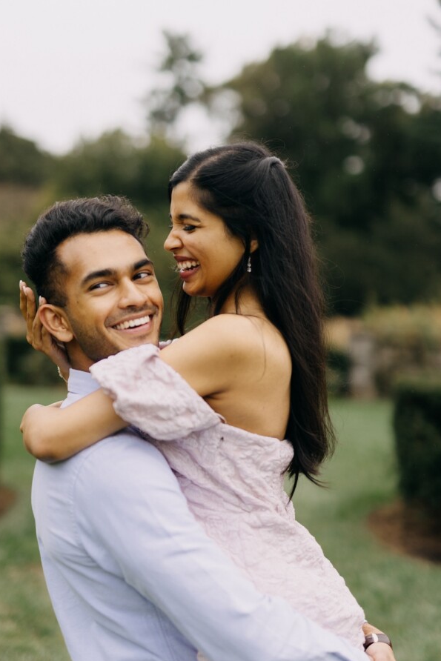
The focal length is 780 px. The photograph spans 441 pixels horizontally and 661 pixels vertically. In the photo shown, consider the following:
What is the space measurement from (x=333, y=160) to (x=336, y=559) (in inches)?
1062

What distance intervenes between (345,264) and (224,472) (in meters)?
27.3

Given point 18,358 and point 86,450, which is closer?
point 86,450

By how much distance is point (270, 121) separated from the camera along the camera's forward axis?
1283 inches

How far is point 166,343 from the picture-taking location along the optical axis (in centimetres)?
221

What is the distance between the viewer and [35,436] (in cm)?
169

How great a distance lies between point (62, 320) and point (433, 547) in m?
5.66

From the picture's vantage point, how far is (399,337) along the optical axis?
721 inches

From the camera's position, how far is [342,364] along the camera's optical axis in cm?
1787

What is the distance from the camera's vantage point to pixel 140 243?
2147 mm

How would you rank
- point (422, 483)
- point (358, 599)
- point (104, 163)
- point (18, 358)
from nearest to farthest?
1. point (358, 599)
2. point (422, 483)
3. point (18, 358)
4. point (104, 163)

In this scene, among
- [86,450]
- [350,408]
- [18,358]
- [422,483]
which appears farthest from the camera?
[18,358]

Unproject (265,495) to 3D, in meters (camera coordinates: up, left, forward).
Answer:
(-0.37, -0.10, 1.73)

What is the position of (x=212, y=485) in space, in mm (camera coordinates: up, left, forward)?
(-341, 18, 1700)

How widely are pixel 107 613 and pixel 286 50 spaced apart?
3382cm

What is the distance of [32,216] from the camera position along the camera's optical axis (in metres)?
28.5

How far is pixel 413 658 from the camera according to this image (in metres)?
4.59

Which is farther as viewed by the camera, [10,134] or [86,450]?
[10,134]

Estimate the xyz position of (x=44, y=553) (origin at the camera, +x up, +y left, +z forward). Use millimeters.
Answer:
(-503, 397, 1747)

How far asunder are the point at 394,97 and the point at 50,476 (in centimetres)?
3230

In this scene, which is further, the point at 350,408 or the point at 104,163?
the point at 104,163

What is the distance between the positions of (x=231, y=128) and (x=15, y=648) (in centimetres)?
3160

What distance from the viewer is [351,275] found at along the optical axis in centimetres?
2826
